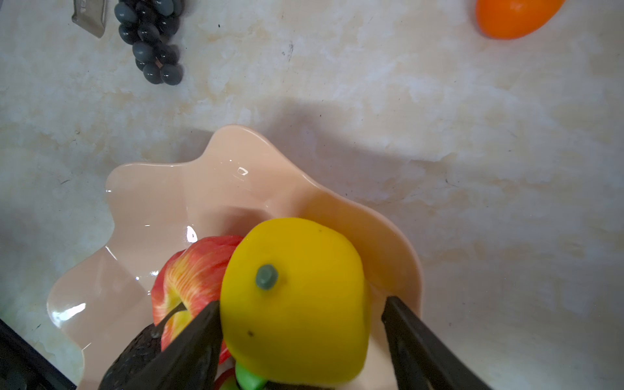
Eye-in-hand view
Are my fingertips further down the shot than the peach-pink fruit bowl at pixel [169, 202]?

Yes.

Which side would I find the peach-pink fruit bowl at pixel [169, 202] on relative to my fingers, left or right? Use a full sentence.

Relative to the end effector, the peach-pink fruit bowl at pixel [169, 202] falls on the left.

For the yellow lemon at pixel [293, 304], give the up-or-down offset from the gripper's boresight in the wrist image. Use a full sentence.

In the eye-in-hand camera, the up/down gap between the gripper's aim and the yellow lemon at pixel [293, 304] is 1.2 cm up.

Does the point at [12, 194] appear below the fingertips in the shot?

No.

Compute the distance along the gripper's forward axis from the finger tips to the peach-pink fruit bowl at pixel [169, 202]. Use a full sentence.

The along-axis distance from the fingertips to the peach-pink fruit bowl at pixel [169, 202] works out to 8.0 cm.

